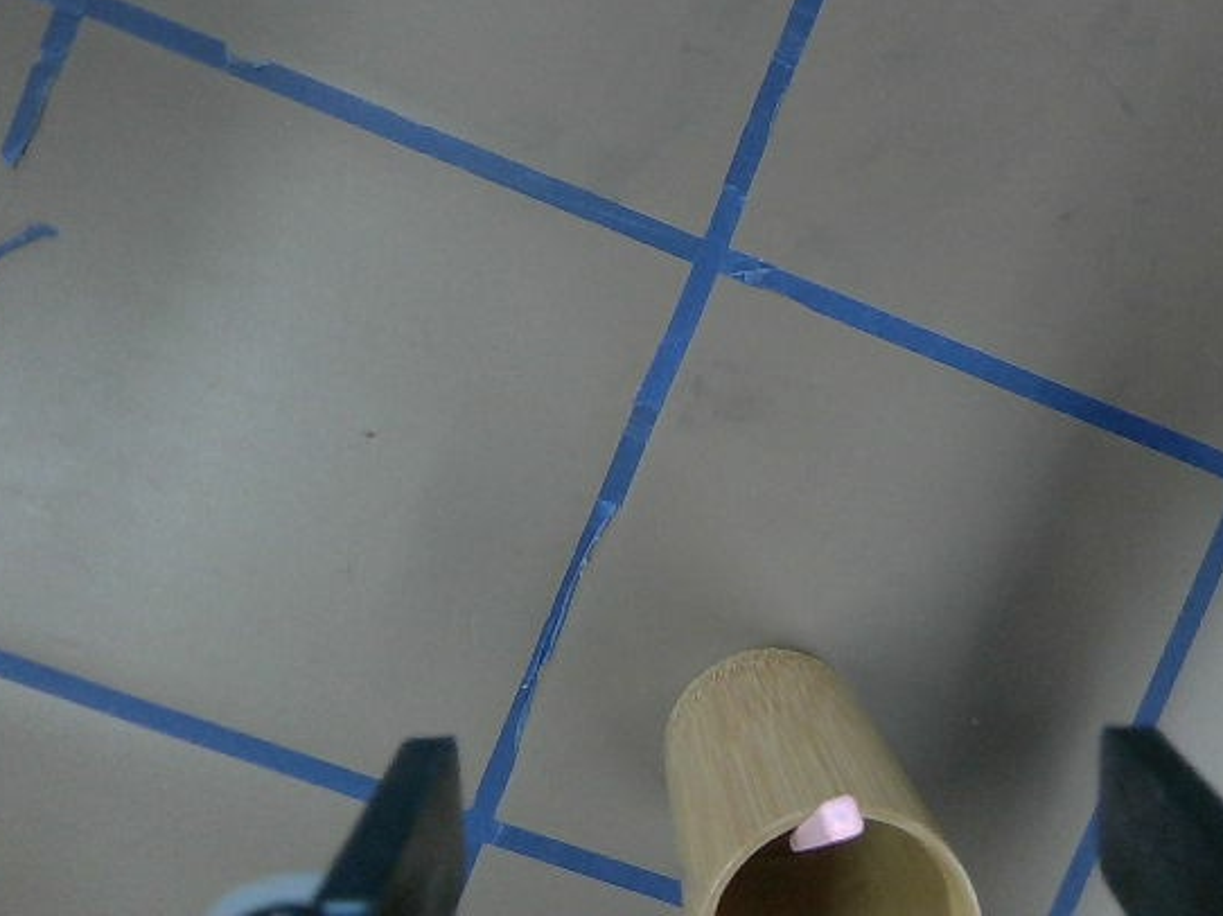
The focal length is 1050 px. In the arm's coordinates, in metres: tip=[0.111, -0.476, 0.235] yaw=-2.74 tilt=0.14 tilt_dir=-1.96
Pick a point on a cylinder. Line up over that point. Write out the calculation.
Cylinder: at (768, 734)
Where the gripper would land: (666, 518)
Error right in the picture ≈ 0.027 m
Error up in the picture ≈ -0.060 m
Picture right, in the arm's axes = (cos(yaw), sin(yaw)) = (cos(-2.74), sin(-2.74)) = (-0.920, -0.391)
Picture up, in the arm's axes = (-sin(yaw), cos(yaw)) = (0.391, -0.920)
Move = error right × picture right + error up × picture up = 0.027 × (-0.920, -0.391) + (-0.060) × (0.391, -0.920) = (-0.048, 0.045) m
New position = tip + move = (0.111, -0.476) + (-0.048, 0.045) = (0.063, -0.431) m
Distance to move = √((-0.048)² + 0.045²) = 0.066 m
Lined up already (within 0.02 m)? 0.066 ≥ 0.02, so no
